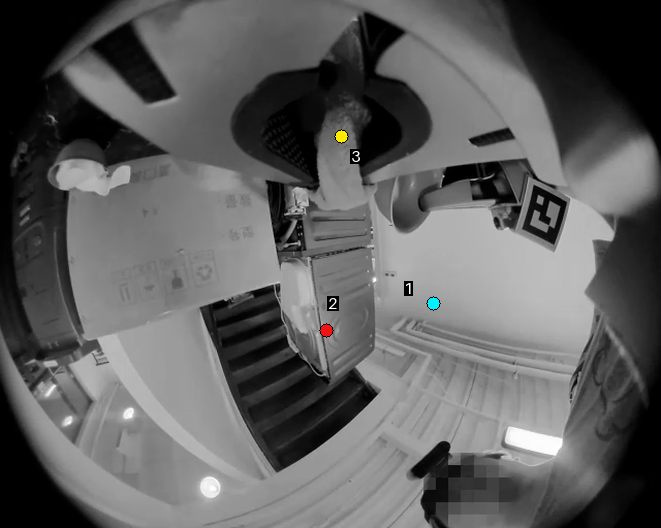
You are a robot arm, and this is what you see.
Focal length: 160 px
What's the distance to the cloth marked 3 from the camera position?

0.07 meters

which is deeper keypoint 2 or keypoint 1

keypoint 1

